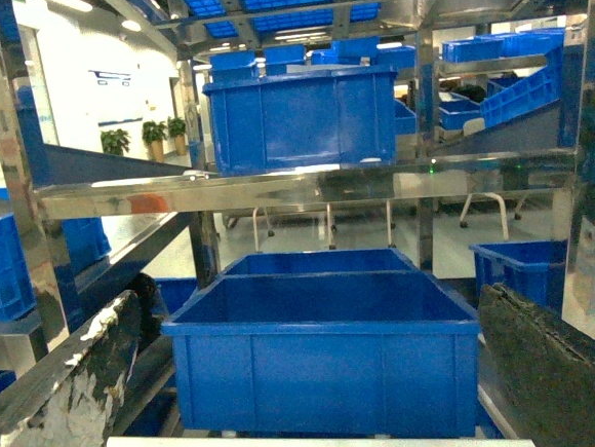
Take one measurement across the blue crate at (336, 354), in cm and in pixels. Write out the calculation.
Real size ~ 43.7 cm
Edges: (174, 354), (476, 354)
Size in pixels = 476 - 174 = 302 px
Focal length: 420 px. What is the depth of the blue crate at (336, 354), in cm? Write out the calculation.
Depth = focal length * real size / size in pixels = 420 * 43.7 / 302 = 60.8 cm
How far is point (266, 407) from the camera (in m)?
0.616
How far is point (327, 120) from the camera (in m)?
0.744
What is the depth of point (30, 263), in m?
0.545
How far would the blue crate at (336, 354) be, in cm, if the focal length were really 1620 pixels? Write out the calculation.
Depth = focal length * real size / size in pixels = 1620 * 43.7 / 302 = 234.4 cm
